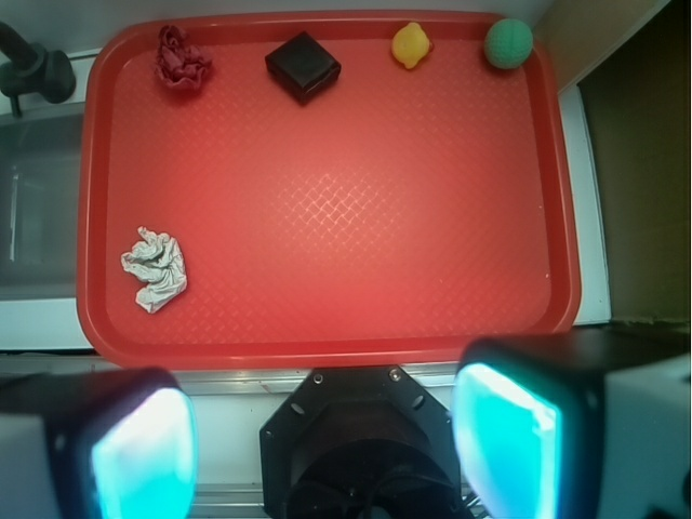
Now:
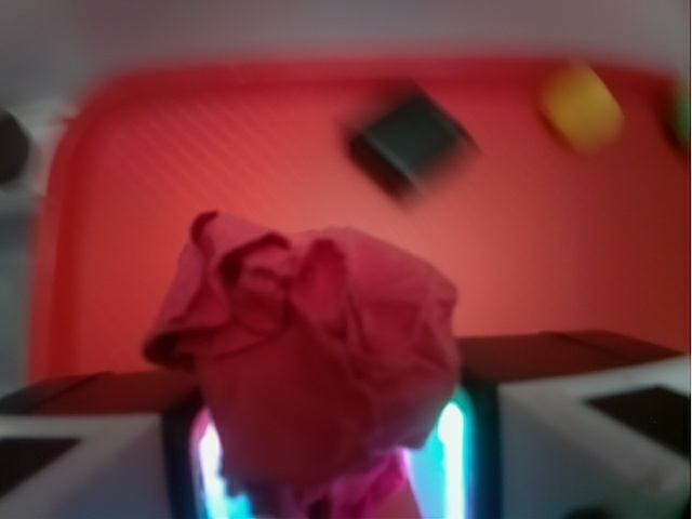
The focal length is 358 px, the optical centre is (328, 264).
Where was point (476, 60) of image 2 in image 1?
[348, 19]
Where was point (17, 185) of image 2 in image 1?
[61, 101]
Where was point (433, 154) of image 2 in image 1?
[315, 72]
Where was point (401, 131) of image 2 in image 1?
[297, 60]
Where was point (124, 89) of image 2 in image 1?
[134, 39]
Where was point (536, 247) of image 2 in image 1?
[383, 131]
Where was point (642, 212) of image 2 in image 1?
[455, 111]
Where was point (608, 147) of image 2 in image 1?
[434, 72]
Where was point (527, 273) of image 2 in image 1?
[376, 146]
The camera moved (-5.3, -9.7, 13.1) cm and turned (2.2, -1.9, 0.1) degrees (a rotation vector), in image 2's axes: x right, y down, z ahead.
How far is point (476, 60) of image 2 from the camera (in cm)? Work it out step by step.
Same point in image 1: (348, 19)
Lens distortion: too large to triangulate
Estimated depth ≈ 19.0 cm
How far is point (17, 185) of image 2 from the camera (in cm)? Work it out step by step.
Same point in image 1: (61, 101)
Lens distortion: too large to triangulate
Estimated depth ≈ 21.4 cm
